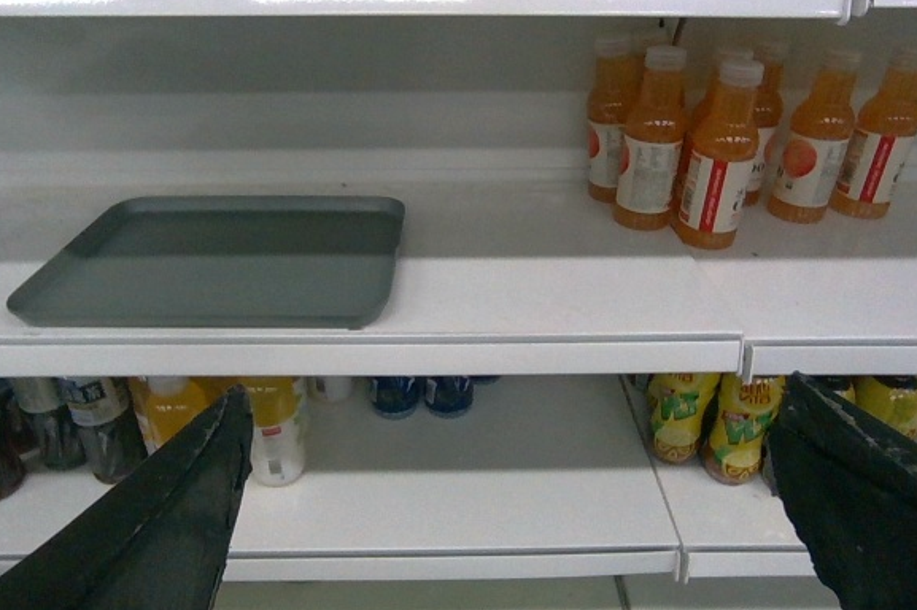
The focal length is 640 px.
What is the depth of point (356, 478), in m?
0.782
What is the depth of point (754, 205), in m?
0.780
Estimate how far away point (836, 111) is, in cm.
68.5
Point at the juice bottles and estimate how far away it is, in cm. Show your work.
Pixel: (728, 142)
Opposite edges: (701, 246), (743, 57)
Size in pixels = sqrt((743 - 701)**2 + (246 - 57)**2) = 194 px
Physical size ~ 19.6 cm
Distance from the camera = focal length * physical size / size in pixels = 640 * 19.6 / 194 = 64.7 cm
